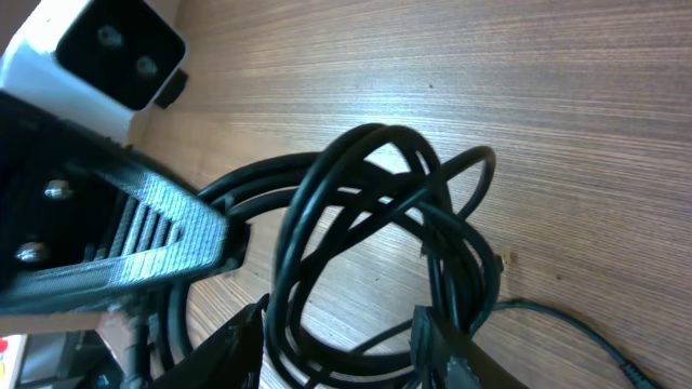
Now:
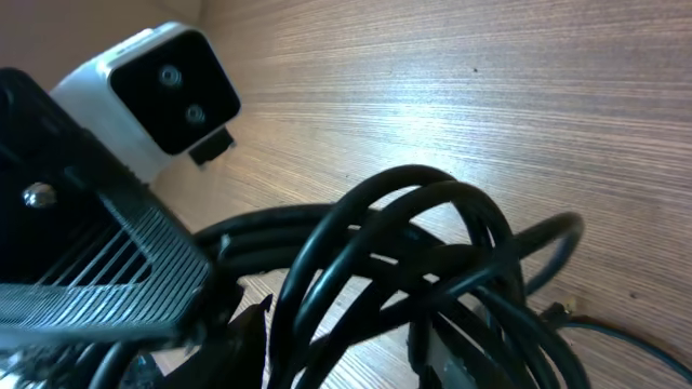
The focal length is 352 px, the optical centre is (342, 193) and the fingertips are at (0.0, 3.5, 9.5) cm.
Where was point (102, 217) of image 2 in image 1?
[118, 194]
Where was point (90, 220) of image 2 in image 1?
[111, 199]
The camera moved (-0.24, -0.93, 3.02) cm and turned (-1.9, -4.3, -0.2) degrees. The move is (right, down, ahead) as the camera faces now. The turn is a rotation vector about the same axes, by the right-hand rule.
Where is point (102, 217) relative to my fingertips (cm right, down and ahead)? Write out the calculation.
Match in image 1: (118, 194)
Lens distortion: small
Without the rotation = (118, 194) rotated by (1.9, 4.3, 0.2) degrees = (153, 182)
Disparity in x = 153 - 102 = 51 px
Pixels from centre = 153 - 342 = -189 px
Depth = (focal length × move right - pixels from centre × move ahead) / disparity = (352 × (-0.24) - (-189) × 3.02) / 51 = (-84.48 - (-570.78)) / 51 = 486.3 / 51 = 9.5 cm
Right of the camera = (x - centre x) × depth / focal length = (102 - 342) × 9.5 / 352 = -6.5 cm
Down from the camera = (y - centre y) × depth / focal length = (217 - 193) × 9.5 / 352 = 0.6 cm
From the fingertips = (right, down, depth) - fingertips = (-6.5, 0.6, 9.5) - (0.0, 3.5, 9.5) = (-6.5, -2.9, 0.0) cm
Is that point where the fingertips would close? no
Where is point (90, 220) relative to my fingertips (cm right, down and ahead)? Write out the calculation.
Match in image 1: (111, 199)
Lens distortion: small
Without the rotation = (111, 199) rotated by (1.9, 4.3, 0.2) degrees = (147, 187)
Disparity in x = 147 - 90 = 57 px
Pixels from centre = 147 - 342 = -195 px
Depth = (focal length × move right - pixels from centre × move ahead) / disparity = (352 × (-0.24) - (-195) × 3.02) / 57 = (-84.48 - (-588.9)) / 57 = 504.42 / 57 = 8.8 cm
Right of the camera = (x - centre x) × depth / focal length = (90 - 342) × 8.8 / 352 = -6.3 cm
Down from the camera = (y - centre y) × depth / focal length = (220 - 193) × 8.8 / 352 = 0.7 cm
From the fingertips = (right, down, depth) - fingertips = (-6.3, 0.7, 8.8) - (0.0, 3.5, 9.5) = (-6.3, -2.8, -0.7) cm
Is that point where the fingertips would close? no
